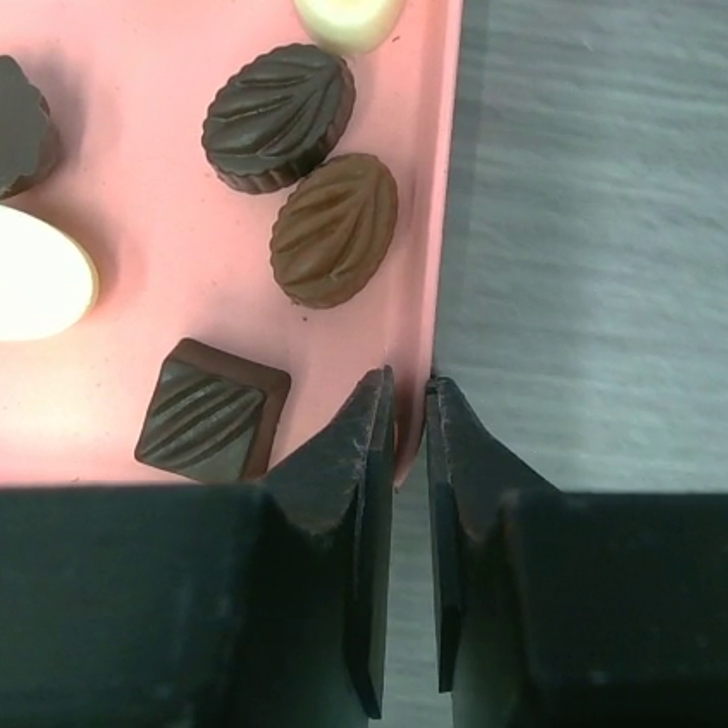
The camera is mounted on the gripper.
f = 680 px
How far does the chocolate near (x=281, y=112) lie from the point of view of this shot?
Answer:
13.7cm
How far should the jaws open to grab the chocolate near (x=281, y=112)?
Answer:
2.4cm
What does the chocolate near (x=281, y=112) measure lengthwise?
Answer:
3.5cm
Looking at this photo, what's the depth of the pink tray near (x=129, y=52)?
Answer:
14.8cm
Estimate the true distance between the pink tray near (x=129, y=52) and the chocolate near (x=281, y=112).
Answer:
4.1cm
